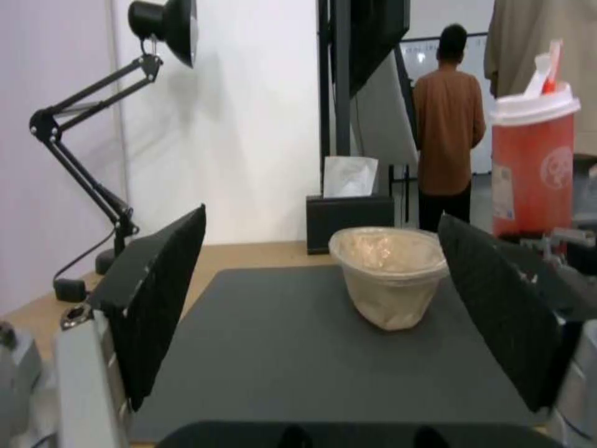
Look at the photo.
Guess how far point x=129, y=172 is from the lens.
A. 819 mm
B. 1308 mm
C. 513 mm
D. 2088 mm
A. 819 mm
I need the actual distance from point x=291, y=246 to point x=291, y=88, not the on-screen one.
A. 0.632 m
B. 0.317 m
B. 0.317 m
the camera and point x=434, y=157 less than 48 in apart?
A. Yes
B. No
B. No
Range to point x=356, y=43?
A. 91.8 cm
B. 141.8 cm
A. 91.8 cm
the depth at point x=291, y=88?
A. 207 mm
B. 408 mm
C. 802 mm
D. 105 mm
C. 802 mm
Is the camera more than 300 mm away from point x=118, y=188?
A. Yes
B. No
A. Yes
